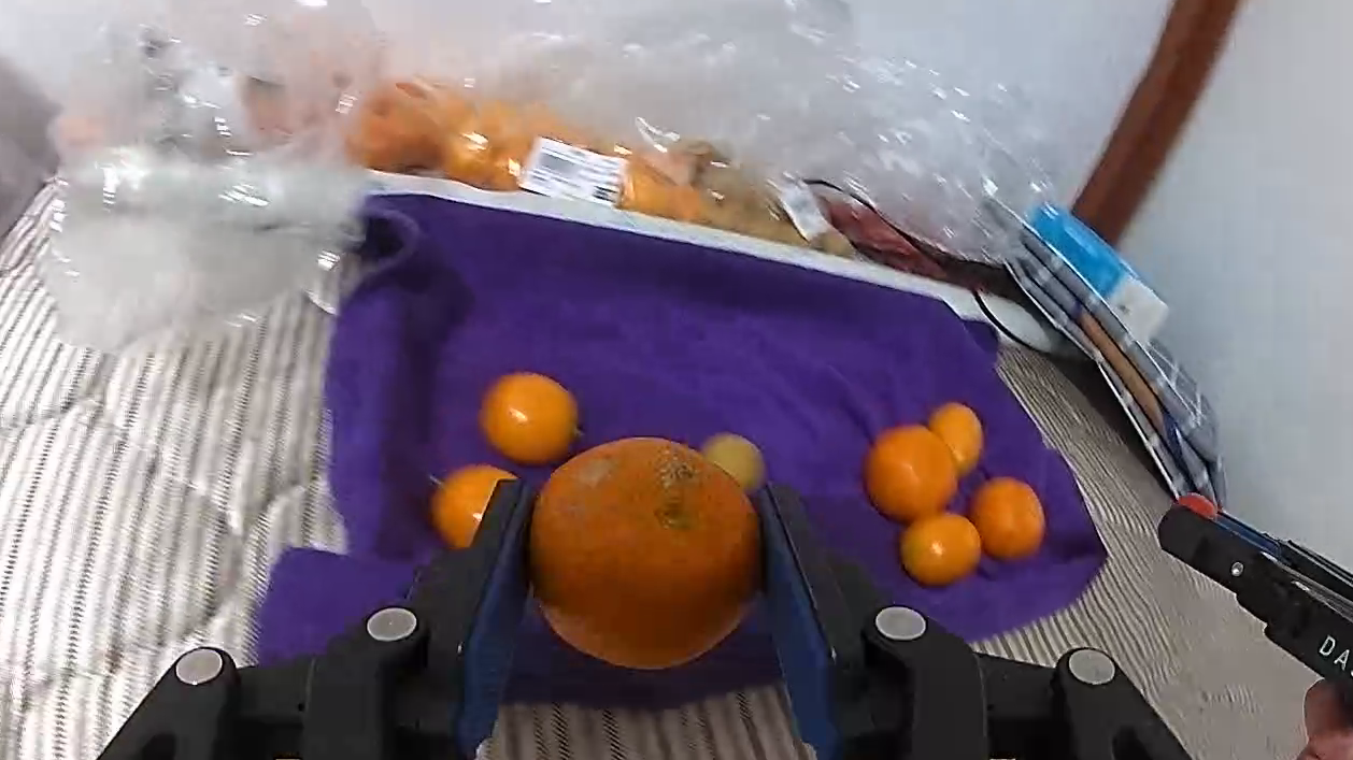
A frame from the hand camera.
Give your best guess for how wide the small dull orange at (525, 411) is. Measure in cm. approx. 3.6 centimeters
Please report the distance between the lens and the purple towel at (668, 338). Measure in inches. approx. 12.9 inches
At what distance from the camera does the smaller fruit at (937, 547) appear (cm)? approx. 24.4 centimeters
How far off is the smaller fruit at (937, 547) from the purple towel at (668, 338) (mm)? approx. 162 millimeters
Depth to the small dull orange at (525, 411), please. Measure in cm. approx. 22.8 centimeters
